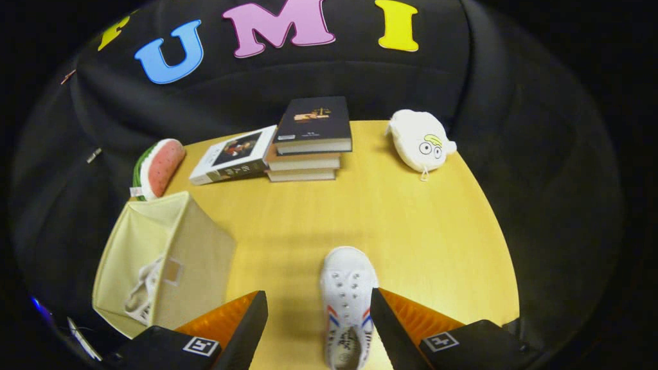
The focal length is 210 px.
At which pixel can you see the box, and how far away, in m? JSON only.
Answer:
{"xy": [166, 263], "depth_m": 0.187}

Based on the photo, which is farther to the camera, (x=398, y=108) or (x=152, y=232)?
(x=398, y=108)

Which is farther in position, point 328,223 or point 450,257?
point 328,223

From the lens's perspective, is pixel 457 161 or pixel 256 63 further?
pixel 256 63

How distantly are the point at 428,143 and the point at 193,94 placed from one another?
2.749ft

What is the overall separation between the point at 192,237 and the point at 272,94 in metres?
0.656

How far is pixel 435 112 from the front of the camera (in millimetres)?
797

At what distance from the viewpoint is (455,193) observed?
1.405 ft

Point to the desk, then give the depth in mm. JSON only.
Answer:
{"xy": [416, 228], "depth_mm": 377}

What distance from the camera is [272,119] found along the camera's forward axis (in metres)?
0.787

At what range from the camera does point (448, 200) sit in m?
0.417

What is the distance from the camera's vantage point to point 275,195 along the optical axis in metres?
0.481

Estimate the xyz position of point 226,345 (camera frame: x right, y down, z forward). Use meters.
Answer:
(-0.046, 0.081, 0.058)

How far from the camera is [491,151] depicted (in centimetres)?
66.9

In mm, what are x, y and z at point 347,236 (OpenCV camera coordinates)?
(35, 109, 384)

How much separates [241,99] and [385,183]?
635mm

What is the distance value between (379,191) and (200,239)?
368mm

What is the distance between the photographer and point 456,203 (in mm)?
407

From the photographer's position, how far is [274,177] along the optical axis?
50.4 cm
